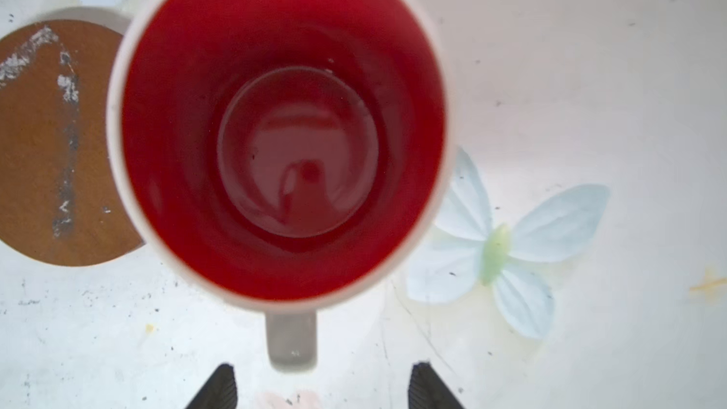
the dark brown round at pixel (32,100) L/R of the jaws: left
Image vertical correction to aim the fingers at the dark brown round at pixel (32,100): up
the dark brown round at pixel (32,100) along-axis distance ahead of gripper: 96 millimetres
